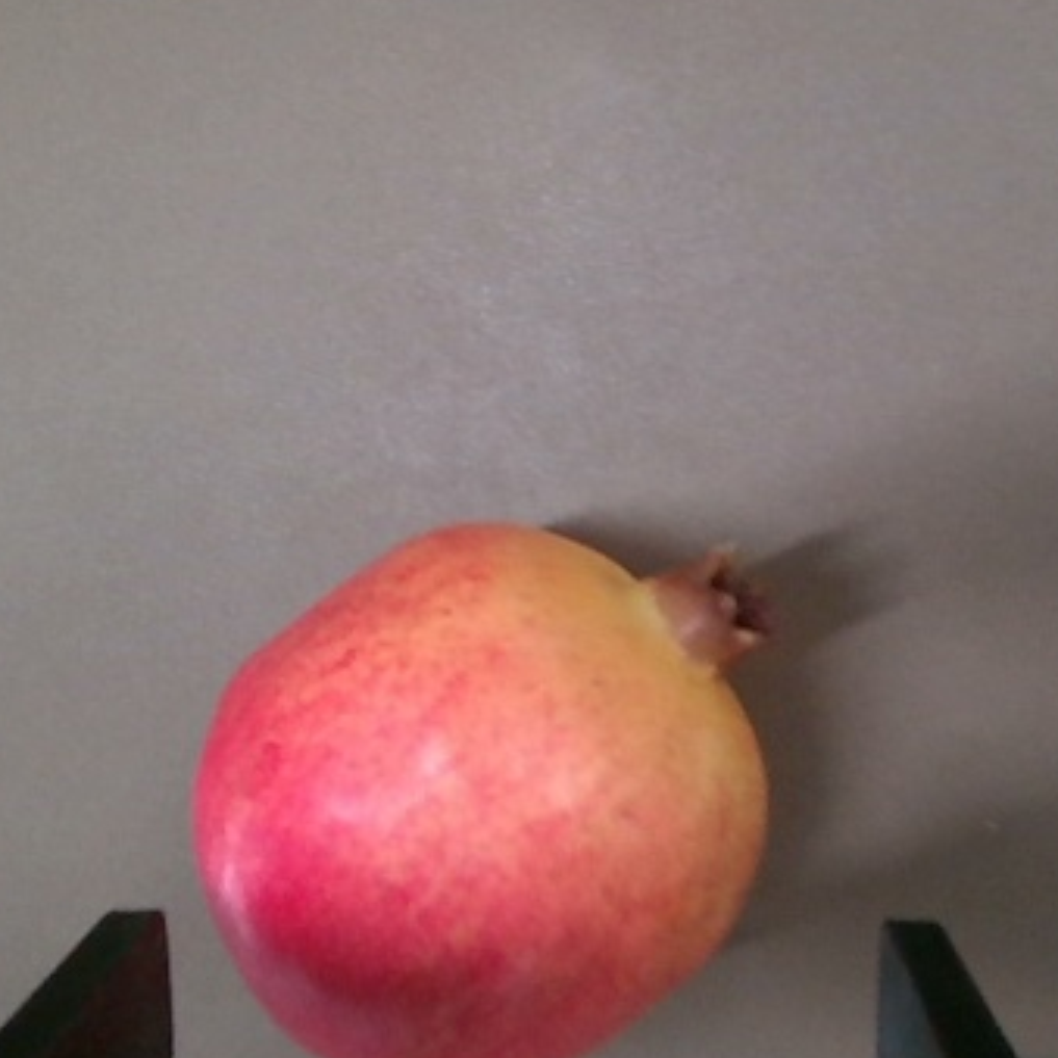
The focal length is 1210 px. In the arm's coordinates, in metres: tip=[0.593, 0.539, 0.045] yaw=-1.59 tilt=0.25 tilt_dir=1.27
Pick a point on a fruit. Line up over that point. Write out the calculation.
Fruit: pixel (485, 800)
Where the gripper would land: (533, 946)
Error right in the picture ≈ 0.002 m
Error up in the picture ≈ 0.027 m
Picture right, in the arm's axes = (cos(yaw), sin(yaw)) = (cos(-1.59), sin(-1.59)) = (-0.019, -1.000)
Picture up, in the arm's axes = (-sin(yaw), cos(yaw)) = (1.000, -0.019)
Move = error right × picture right + error up × picture up = 0.002 × (-0.019, -1.000) + 0.027 × (1.000, -0.019) = (0.027, -0.003) m
Target = tip + move = (0.593, 0.539) + (0.027, -0.003) = (0.620, 0.536) m
Length of the move = √(0.027² + (-0.003)²) = 0.027 m
Already lined up (within 0.02 m)? 0.027 ≥ 0.02, so no
